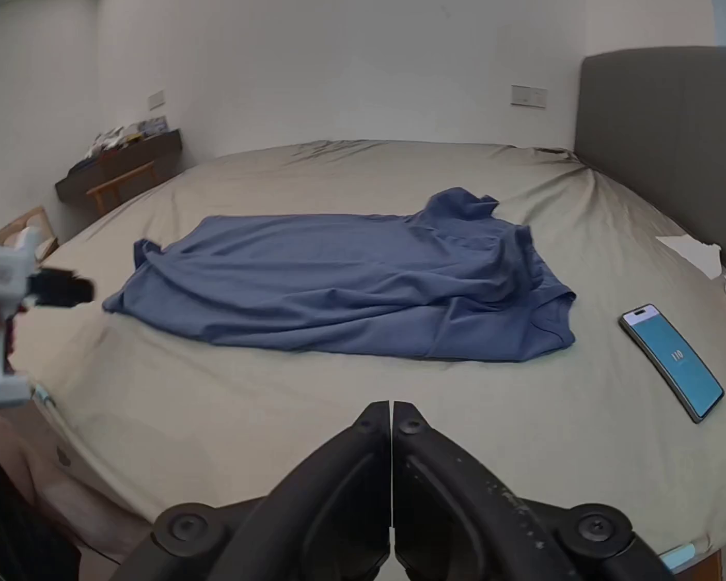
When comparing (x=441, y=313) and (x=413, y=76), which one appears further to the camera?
(x=413, y=76)

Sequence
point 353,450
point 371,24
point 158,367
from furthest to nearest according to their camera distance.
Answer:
1. point 371,24
2. point 158,367
3. point 353,450

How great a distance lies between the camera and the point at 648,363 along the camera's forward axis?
0.206 meters

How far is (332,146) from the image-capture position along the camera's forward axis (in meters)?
1.222

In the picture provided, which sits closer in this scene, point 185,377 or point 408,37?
point 185,377

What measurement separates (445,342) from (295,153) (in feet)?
3.874

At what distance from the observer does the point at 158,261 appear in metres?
0.441

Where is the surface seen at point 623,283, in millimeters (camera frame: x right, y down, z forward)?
(375, -6, 311)

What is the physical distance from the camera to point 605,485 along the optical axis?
13.7 cm

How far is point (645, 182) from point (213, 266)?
3.705 ft

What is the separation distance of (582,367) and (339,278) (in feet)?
0.958

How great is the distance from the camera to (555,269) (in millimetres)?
356

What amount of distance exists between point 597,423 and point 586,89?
1.368 m

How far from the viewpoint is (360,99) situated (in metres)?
1.193

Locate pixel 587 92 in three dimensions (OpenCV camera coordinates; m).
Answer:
(0.931, -0.845, 0.797)

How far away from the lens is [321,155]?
107.5 centimetres

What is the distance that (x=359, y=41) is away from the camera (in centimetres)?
101.7

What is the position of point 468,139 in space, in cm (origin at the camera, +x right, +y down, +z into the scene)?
(48.2, -70.9, 119.3)

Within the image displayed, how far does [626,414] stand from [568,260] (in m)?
0.267

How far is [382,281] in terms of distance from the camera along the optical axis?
1.103ft

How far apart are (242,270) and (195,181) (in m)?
0.888

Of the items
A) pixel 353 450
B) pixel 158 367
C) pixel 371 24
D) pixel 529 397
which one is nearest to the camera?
pixel 353 450

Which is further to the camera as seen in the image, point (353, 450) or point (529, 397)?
point (529, 397)
